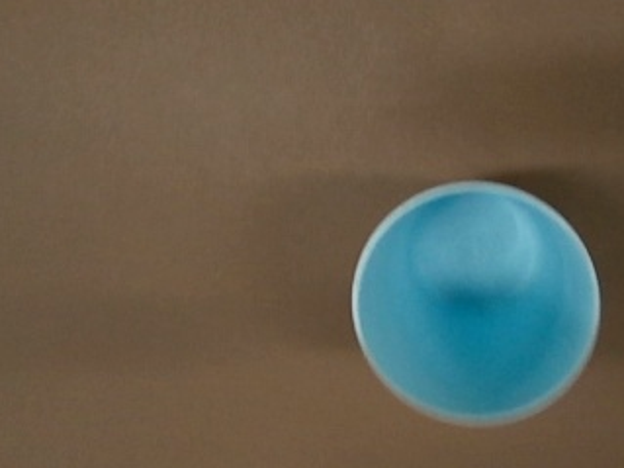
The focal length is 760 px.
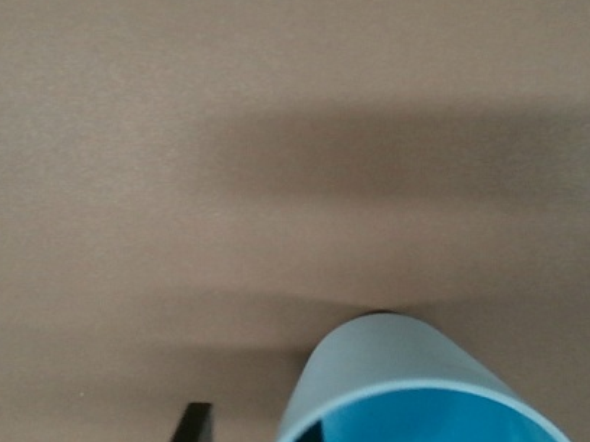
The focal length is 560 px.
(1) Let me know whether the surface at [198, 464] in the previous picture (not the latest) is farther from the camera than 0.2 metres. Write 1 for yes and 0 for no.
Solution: 1
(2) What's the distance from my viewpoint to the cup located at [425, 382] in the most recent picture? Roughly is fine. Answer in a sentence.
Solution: The cup located at [425, 382] in the most recent picture appears at a camera distance of 0.12 metres.
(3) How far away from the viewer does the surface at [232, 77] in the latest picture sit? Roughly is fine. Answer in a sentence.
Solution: Measured from the camera, the surface at [232, 77] in the latest picture is 0.18 metres away.
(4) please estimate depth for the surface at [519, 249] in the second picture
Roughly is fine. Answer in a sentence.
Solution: The surface at [519, 249] in the second picture lies at roughly 0.19 metres from the camera.
